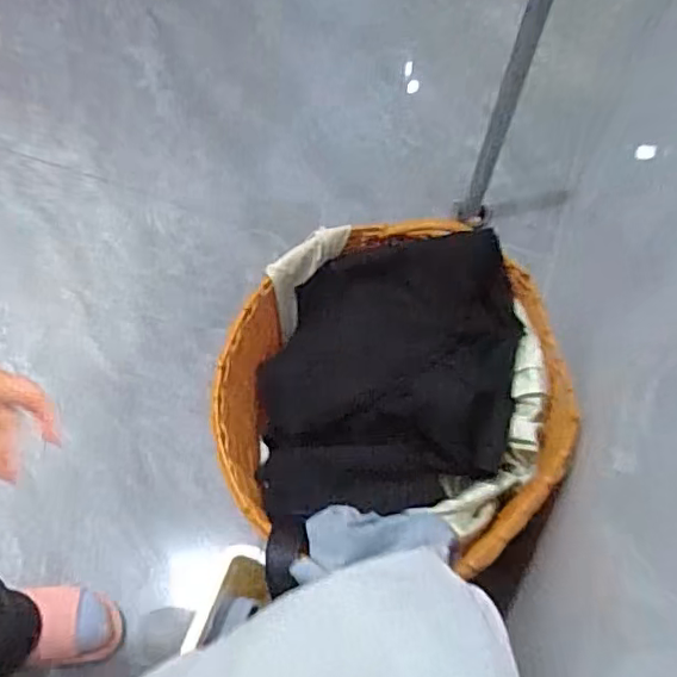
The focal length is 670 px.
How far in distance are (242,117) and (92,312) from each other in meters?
0.564

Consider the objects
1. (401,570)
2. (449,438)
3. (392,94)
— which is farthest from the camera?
(392,94)

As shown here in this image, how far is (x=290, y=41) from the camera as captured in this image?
1.596 metres

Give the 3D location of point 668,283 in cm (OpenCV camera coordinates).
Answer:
(59.5, -10.0, 120.7)

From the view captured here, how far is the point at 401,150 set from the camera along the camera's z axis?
4.791 feet

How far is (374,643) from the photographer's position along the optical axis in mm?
518

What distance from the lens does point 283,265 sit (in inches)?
31.10

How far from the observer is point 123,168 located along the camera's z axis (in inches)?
56.54

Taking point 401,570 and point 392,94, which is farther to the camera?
point 392,94

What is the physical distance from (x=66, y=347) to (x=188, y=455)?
1.050 ft

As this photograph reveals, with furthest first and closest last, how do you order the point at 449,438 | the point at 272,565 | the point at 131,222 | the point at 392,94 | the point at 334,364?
the point at 392,94, the point at 131,222, the point at 334,364, the point at 449,438, the point at 272,565

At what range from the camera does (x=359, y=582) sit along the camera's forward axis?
54.1cm

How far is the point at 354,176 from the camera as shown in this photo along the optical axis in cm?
144.0

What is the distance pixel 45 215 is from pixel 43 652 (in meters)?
0.841

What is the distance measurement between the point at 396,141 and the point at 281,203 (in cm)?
30.6

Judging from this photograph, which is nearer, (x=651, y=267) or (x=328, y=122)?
(x=651, y=267)

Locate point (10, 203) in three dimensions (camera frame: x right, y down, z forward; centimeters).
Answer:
(-68.3, -28.1, 139.2)

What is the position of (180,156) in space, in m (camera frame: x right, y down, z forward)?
(-0.345, -0.397, 1.461)

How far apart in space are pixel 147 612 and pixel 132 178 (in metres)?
0.868

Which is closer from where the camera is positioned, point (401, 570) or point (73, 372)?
point (401, 570)

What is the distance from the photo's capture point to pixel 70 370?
1189 mm

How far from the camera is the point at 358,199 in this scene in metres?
1.387

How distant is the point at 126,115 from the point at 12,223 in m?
0.354
